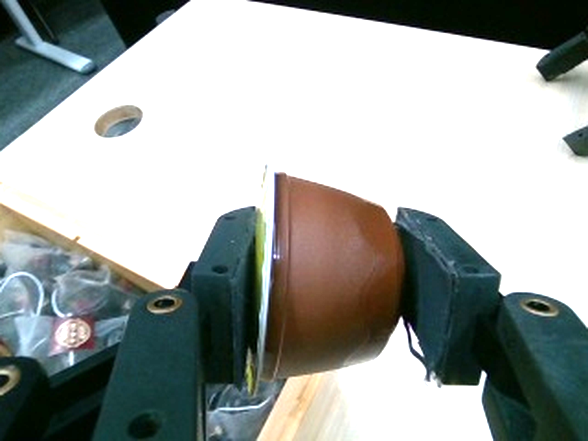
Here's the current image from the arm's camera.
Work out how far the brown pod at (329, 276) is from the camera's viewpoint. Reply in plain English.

Looks like 83 millimetres.

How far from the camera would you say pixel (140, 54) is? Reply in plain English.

Somewhere near 470 millimetres.

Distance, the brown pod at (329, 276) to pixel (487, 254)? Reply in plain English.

I'd say 223 millimetres.

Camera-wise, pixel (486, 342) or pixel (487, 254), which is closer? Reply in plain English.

Pixel (486, 342) sits closer.

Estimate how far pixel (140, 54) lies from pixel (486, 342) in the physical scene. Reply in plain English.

That's roughly 503 millimetres.

